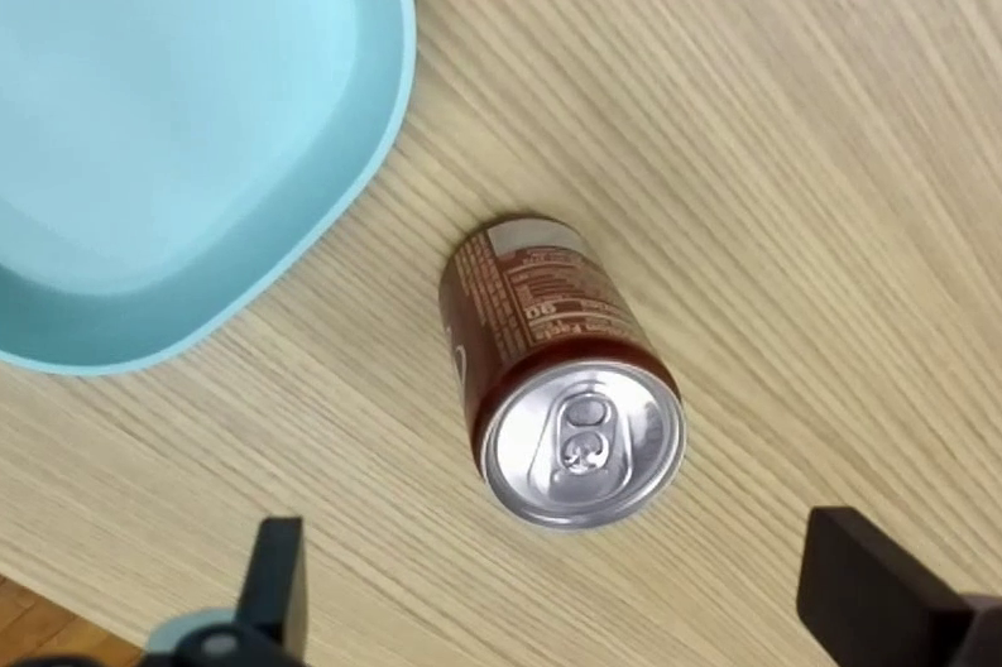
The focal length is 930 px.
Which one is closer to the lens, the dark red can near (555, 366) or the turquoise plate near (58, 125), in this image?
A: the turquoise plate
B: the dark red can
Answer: B: the dark red can
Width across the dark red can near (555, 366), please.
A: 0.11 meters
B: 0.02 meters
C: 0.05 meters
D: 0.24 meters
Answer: C: 0.05 meters
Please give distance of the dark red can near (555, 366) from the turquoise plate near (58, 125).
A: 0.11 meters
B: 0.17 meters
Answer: B: 0.17 meters
